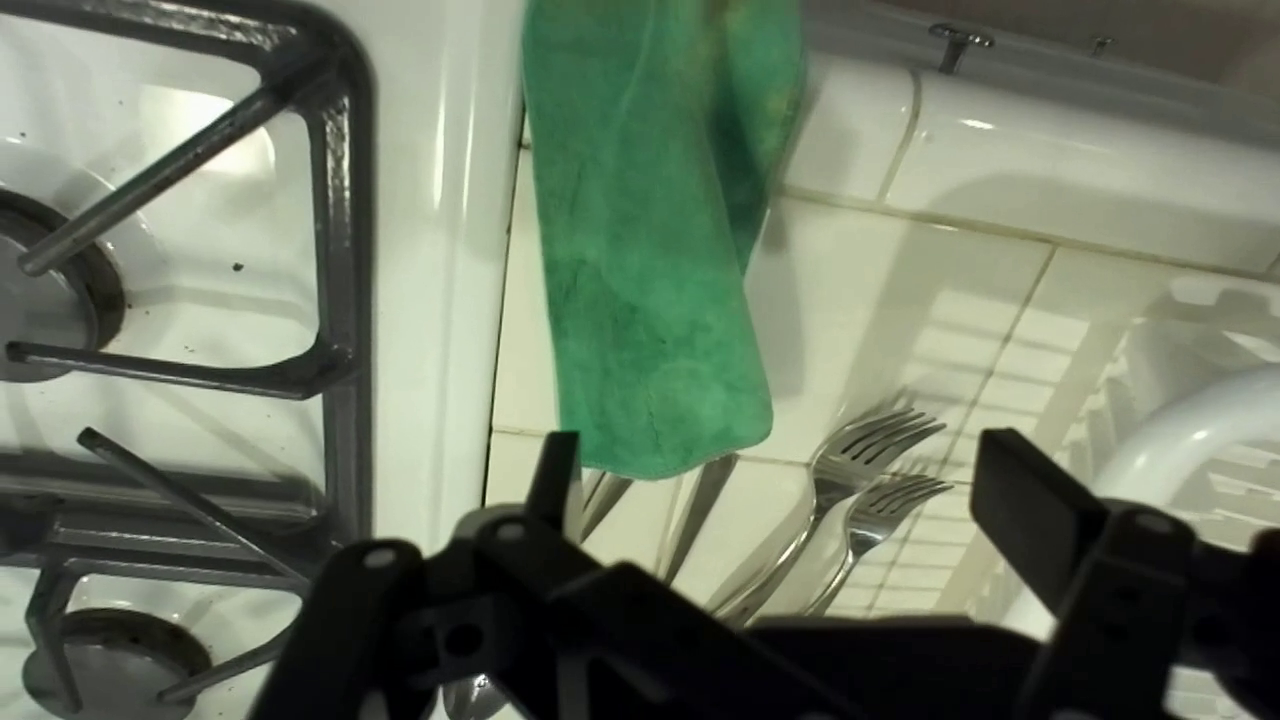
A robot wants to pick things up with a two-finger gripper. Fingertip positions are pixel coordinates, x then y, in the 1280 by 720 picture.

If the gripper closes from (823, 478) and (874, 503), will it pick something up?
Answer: No

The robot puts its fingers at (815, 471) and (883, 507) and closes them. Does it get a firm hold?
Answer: No

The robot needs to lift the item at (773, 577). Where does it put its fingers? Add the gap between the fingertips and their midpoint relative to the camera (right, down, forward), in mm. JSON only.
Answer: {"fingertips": [[746, 549], [805, 577]], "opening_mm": 33, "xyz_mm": [60, 90, 334]}

